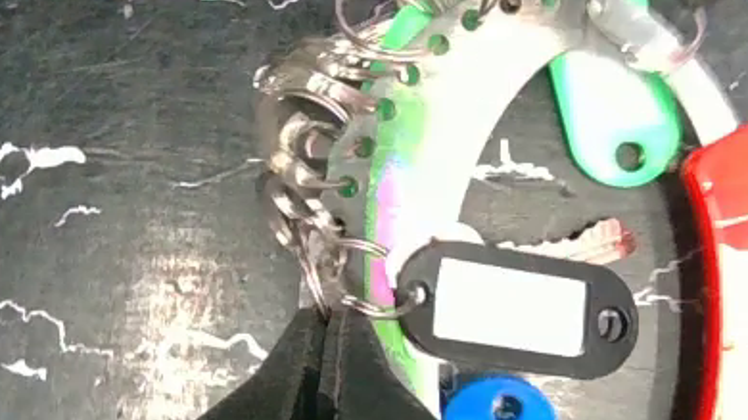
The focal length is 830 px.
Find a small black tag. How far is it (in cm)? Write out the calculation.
Position in the image: (520, 311)
Opposite edges: (400, 294), (635, 331)
Span in the image = √((635 − 400)² + (331 − 294)²) = 238 px
Actual span ≈ 4.6 cm
Distance from the camera = focal length × actual span ÷ span in the image = 830 × 4.6 ÷ 238 = 16.0 cm
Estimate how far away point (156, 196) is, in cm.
16.8
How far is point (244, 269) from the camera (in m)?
0.167
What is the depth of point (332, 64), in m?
0.163
